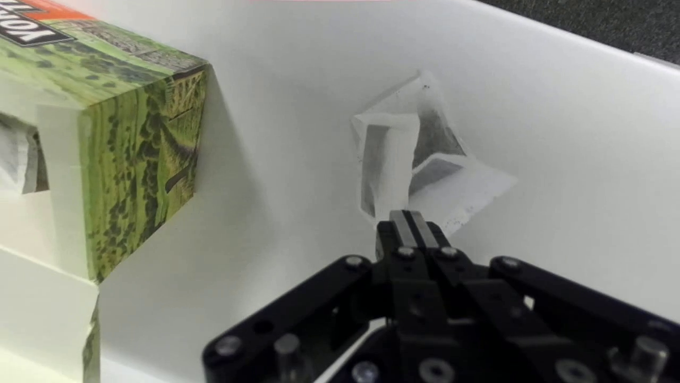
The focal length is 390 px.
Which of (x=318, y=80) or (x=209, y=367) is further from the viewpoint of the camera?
(x=318, y=80)

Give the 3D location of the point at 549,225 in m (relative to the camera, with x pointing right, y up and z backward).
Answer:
(0.159, -0.024, -0.297)

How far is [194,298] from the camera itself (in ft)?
1.395

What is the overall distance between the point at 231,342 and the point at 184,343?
441 mm

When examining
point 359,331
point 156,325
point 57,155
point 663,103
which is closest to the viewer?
point 359,331

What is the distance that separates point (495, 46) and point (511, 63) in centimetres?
1.6

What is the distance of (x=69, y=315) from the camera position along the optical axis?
25.8cm

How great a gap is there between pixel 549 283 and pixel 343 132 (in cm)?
20.0

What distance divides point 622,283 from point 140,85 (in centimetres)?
37.1

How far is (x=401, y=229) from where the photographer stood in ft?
0.492

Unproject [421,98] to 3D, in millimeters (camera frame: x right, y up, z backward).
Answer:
(55, 65, -266)

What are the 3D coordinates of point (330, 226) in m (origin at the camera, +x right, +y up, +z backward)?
(-0.009, -0.029, -0.339)

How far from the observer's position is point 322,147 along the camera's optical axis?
0.302 metres

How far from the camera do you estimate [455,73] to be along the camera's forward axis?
9.98 inches

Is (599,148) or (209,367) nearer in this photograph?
(209,367)

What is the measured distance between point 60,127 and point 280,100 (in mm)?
141

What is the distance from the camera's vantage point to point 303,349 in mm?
96

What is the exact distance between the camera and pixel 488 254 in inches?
12.64

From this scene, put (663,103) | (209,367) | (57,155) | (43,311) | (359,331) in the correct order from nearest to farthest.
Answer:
(209,367), (359,331), (57,155), (663,103), (43,311)

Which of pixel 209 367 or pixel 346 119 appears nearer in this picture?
pixel 209 367

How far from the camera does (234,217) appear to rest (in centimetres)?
35.5

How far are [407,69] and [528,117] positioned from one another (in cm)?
8.7

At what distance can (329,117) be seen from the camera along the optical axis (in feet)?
0.943
